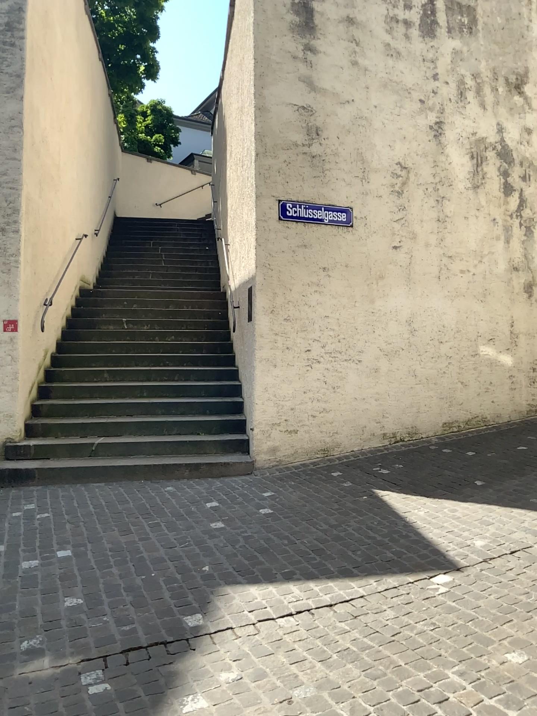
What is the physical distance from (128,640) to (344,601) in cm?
117

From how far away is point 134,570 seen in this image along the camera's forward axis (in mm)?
3709

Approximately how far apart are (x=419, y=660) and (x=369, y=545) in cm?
141

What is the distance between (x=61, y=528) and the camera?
4359mm

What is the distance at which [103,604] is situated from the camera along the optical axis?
3.30 m

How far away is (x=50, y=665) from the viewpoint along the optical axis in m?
2.74

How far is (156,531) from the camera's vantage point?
4332 mm

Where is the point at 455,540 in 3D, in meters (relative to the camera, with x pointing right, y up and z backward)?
(1.28, -1.26, -4.09)

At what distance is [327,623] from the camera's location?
3.06 metres

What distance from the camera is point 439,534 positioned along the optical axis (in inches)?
165

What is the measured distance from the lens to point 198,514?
185 inches

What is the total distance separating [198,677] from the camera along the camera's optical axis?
8.57 ft

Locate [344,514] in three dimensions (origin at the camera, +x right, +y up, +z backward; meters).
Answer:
(0.58, -1.23, -4.63)

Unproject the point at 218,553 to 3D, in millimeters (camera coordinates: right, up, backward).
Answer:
(-343, -1319, -3977)
